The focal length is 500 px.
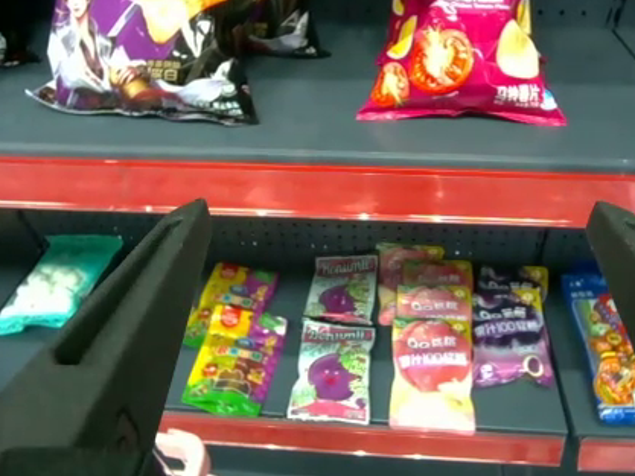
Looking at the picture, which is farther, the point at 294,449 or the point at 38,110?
the point at 294,449

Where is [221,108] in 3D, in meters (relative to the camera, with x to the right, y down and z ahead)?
(-0.075, -0.103, 0.407)

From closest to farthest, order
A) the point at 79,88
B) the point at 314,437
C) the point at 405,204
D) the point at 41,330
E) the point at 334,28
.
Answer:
the point at 405,204, the point at 79,88, the point at 334,28, the point at 314,437, the point at 41,330

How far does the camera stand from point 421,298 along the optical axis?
762mm

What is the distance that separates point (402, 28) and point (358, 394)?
1.518ft

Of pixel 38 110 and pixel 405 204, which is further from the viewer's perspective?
pixel 38 110

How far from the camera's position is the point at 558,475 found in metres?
0.686

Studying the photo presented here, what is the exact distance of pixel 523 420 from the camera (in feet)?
2.095

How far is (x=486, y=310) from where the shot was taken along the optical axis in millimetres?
744

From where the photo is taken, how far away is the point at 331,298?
31.24 inches

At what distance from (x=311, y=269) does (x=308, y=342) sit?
0.522 feet

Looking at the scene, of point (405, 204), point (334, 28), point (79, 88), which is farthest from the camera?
point (334, 28)

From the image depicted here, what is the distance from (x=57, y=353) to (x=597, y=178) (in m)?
0.368

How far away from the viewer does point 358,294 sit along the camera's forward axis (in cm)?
79.0

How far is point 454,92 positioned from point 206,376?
511 millimetres

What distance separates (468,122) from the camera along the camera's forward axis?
16.03 inches

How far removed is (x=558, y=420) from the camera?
636 millimetres

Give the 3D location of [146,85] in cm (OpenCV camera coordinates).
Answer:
(-13.3, -12.1, 41.0)

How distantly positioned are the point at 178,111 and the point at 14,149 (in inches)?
5.04

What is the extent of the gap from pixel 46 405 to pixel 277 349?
0.686 meters

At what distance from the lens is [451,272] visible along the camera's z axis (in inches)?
31.23

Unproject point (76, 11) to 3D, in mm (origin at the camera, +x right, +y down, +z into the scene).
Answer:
(-192, -183, 421)
